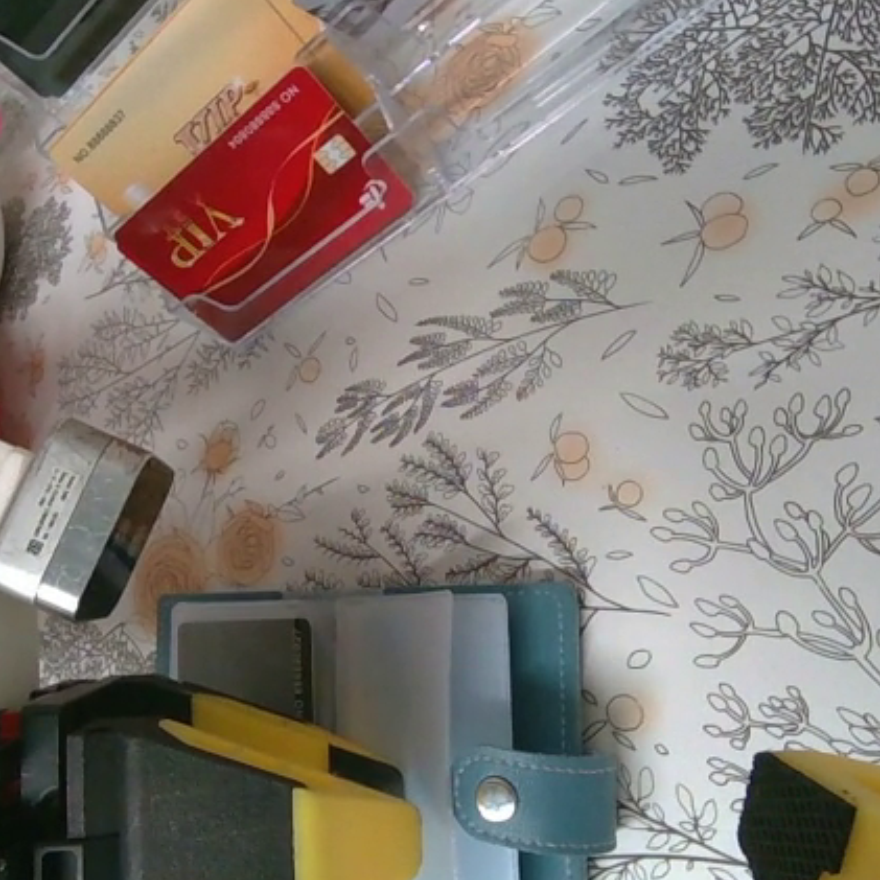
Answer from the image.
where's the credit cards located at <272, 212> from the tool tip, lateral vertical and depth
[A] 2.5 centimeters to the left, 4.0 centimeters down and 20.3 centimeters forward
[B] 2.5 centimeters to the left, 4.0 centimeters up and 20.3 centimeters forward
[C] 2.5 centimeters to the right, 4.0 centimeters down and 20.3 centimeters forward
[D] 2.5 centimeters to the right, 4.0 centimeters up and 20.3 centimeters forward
B
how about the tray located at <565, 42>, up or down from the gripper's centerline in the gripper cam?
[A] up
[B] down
A
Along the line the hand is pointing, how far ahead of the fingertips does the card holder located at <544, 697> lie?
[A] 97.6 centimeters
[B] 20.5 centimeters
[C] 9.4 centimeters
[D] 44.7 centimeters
C
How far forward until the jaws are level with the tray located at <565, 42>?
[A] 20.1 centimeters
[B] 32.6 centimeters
A
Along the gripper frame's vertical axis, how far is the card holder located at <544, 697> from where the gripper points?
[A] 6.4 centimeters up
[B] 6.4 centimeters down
B
